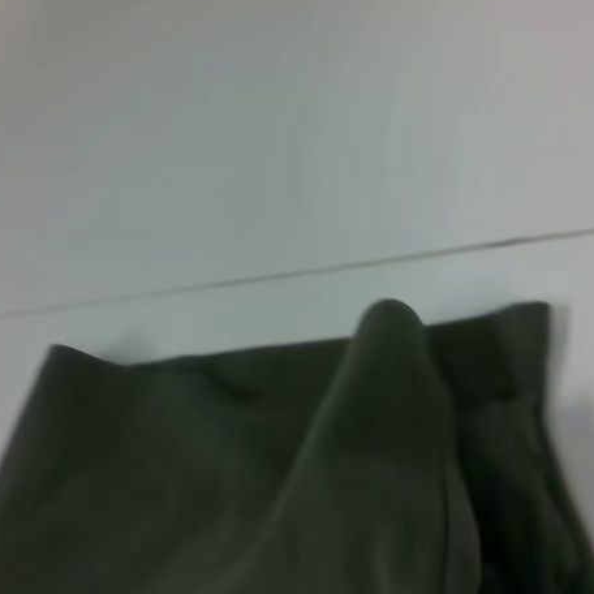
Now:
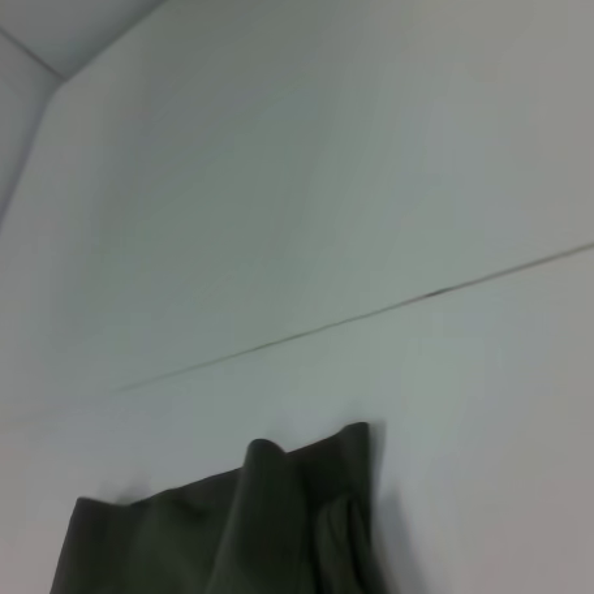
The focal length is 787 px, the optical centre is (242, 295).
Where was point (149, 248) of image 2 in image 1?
[66, 141]
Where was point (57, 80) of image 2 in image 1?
out of view
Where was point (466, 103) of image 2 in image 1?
[551, 14]
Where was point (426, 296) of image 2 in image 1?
[493, 250]
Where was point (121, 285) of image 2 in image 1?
[22, 183]
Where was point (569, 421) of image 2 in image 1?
out of view
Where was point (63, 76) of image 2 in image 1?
out of view
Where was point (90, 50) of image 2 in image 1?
out of view
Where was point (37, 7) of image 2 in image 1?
out of view
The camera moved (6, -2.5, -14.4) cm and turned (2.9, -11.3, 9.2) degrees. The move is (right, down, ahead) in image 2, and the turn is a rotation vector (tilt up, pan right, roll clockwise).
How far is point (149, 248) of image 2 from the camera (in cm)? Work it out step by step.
In image 1: (66, 141)
Lens distortion: small
With the camera's turn undone = (66, 141) rotated by (-2.9, 11.3, -9.2) degrees = (206, 202)
Parallax in x = 206 - 149 = 57 px
Pixels from centre = 206 - 242 = -36 px
Depth = (focal length * move right - pixels from centre * move ahead) / parallax = (787 * 6 - (-36) * (-14.4)) / 57 = (4722 - 518.4) / 57 = 4203.6 / 57 = 73.7 cm
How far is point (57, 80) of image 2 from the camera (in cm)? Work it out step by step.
In image 1: out of view, so can't triangulate
Depth by eye ~ 119.0 cm
